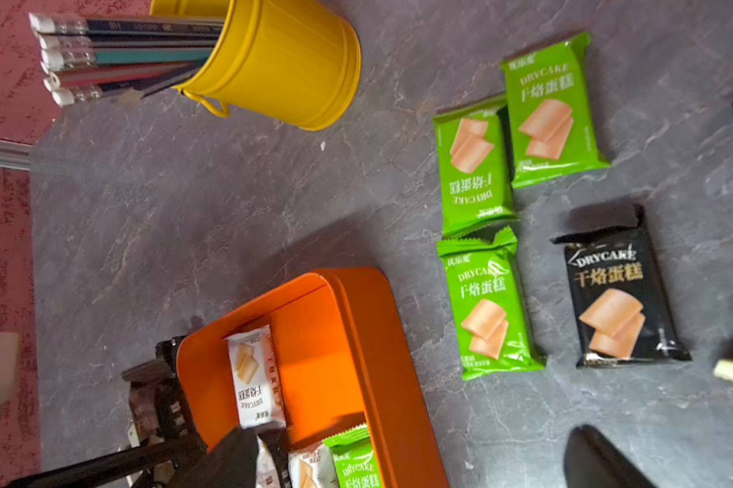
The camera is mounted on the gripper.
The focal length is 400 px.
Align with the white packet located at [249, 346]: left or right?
left
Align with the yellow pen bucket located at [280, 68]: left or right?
left
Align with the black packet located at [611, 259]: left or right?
right
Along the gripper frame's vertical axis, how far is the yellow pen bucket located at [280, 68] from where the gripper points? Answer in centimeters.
up 5.8 cm
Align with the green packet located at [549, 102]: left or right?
right
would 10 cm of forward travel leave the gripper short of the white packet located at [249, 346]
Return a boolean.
true
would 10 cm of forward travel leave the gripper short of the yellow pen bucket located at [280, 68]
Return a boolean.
true
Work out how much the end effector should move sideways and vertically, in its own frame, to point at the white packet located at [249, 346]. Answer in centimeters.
left 13.8 cm, down 15.3 cm
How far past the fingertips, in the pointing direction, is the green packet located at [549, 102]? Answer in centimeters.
about 16.9 cm
